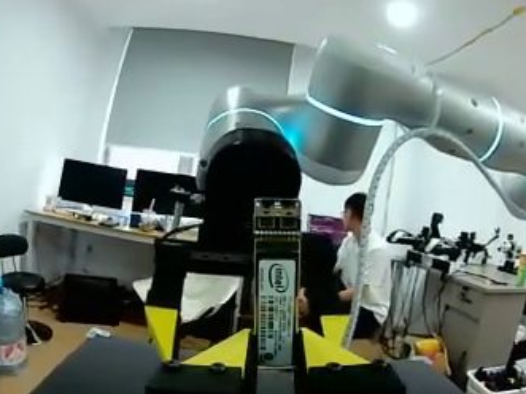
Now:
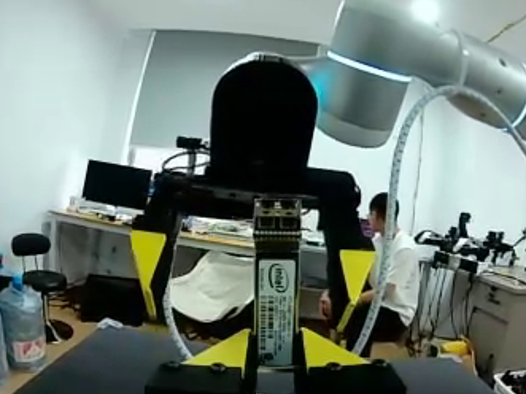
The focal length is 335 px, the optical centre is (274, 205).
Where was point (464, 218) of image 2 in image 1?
[437, 218]
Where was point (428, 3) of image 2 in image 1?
[406, 7]
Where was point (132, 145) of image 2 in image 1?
[108, 143]
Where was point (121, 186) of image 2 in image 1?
[97, 186]
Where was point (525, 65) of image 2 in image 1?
[495, 101]
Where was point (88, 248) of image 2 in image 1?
[64, 247]
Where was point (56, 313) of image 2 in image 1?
[35, 314]
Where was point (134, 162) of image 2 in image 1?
[109, 161]
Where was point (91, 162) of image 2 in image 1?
[67, 161]
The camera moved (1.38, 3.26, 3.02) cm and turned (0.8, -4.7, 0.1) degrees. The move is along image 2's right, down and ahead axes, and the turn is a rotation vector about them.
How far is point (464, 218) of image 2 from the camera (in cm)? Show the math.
Match in image 1: (437, 218)
Lens distortion: too large to triangulate
Depth ≈ 204.1 cm
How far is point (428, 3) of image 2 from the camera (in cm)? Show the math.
Match in image 1: (406, 7)
Lens distortion: too large to triangulate
Depth ≈ 183.4 cm
